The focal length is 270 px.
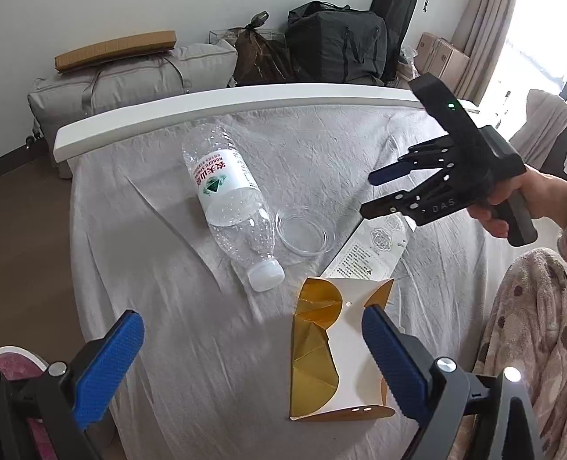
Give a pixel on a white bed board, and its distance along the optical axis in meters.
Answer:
[236, 105], 0.406 meters

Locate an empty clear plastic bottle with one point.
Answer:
(229, 203)

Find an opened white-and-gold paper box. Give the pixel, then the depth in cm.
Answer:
(328, 351), 21.1 cm

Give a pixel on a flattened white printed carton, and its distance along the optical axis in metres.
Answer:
[368,250], 0.317 metres

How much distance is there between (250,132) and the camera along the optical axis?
0.398 meters

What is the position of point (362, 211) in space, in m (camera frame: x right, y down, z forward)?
(0.082, -0.019, 0.271)

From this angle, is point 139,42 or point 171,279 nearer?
point 171,279

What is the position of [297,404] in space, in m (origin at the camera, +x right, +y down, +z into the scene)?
(0.016, 0.151, 0.199)

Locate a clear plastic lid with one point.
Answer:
(302, 231)

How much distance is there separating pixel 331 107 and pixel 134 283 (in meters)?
0.474

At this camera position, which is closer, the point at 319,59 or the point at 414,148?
the point at 414,148

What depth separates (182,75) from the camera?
682 mm

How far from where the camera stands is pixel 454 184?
192mm

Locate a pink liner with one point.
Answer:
(16, 369)

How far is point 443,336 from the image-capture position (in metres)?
0.273

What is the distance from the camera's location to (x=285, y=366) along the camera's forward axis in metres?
0.222

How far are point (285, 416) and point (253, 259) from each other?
146 mm

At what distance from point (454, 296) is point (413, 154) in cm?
20.0

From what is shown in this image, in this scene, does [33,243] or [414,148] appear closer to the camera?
[414,148]

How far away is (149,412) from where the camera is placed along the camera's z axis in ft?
0.552

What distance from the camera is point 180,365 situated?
20.1cm

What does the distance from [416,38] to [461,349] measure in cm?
198.4

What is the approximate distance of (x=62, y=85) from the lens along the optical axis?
1.638 ft
